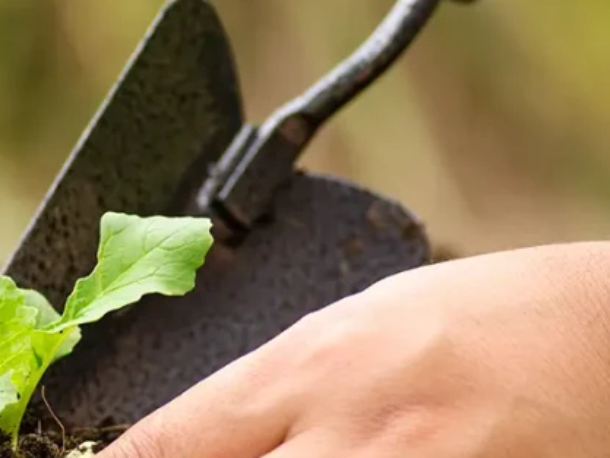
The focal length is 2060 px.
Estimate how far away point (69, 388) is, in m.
0.41
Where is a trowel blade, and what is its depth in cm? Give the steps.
Pixel: (168, 179)
Endpoints: (110, 422), (218, 16)
Apparent size = √((218 - 110)² + (422 - 16)²) = 420 px
Actual size ≈ 8.6 cm
Depth = focal length · actual size / apparent size = 2060 · 8.6 / 420 = 42.2 cm
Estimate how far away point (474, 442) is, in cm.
32.9
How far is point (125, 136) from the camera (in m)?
0.42
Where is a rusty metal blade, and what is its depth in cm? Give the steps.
Pixel: (234, 303)
Endpoints: (43, 413), (403, 207)
Apparent size = √((403 - 43)² + (413 - 207)²) = 415 px
Actual size ≈ 8.5 cm
Depth = focal length · actual size / apparent size = 2060 · 8.5 / 415 = 42.2 cm
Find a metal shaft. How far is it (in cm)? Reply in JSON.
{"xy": [318, 104], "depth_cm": 42.6}
